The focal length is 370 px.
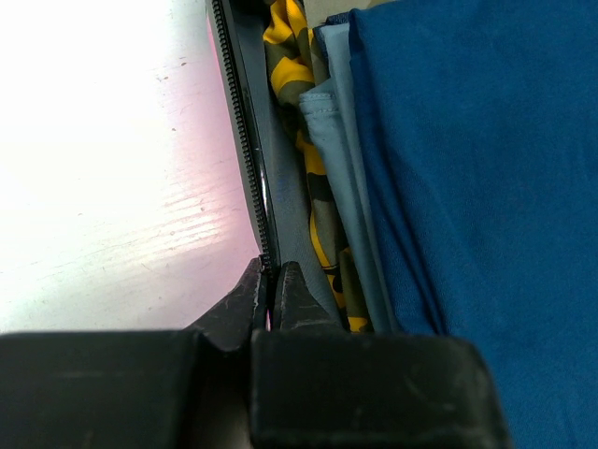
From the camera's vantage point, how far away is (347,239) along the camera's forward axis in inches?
7.70

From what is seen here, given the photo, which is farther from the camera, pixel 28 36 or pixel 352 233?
pixel 28 36

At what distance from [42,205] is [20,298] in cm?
5.6

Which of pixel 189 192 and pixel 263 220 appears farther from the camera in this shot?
pixel 189 192

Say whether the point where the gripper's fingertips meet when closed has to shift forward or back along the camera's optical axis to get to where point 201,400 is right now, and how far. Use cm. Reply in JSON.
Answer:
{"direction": "back", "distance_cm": 10.5}

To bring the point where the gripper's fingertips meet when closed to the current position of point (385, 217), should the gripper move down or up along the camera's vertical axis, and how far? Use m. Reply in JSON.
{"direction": "up", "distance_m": 0.021}

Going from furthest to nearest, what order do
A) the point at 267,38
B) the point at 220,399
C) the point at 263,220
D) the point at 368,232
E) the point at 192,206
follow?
the point at 192,206 → the point at 267,38 → the point at 368,232 → the point at 263,220 → the point at 220,399

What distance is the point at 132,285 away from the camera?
22.4 cm

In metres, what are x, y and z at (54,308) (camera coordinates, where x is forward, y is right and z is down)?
(0.214, -0.140, 0.047)

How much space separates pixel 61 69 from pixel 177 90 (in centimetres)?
6.9

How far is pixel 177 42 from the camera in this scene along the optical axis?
0.785 feet

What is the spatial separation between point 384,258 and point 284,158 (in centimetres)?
8.6

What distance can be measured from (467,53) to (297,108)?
0.271 ft

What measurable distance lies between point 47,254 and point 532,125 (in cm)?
26.3

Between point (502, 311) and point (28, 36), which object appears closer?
point (502, 311)

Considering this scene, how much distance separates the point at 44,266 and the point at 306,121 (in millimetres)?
174

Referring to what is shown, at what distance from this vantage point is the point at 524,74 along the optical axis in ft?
0.54

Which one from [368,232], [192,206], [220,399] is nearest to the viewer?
[220,399]

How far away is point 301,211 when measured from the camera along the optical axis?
21.1 centimetres

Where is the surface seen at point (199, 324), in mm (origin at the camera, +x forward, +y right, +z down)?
(84, -21, 22)

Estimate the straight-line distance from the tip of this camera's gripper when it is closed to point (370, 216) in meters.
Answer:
0.05

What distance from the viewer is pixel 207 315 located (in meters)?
0.09

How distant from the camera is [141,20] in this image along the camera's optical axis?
23.5 centimetres

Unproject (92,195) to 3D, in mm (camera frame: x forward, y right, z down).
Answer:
(222, -122, -20)

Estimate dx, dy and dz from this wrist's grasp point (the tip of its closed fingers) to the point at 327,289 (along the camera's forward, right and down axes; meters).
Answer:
(0.060, 0.026, 0.018)

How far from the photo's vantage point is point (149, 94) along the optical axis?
233mm

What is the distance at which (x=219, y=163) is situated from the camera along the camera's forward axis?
24.1 centimetres
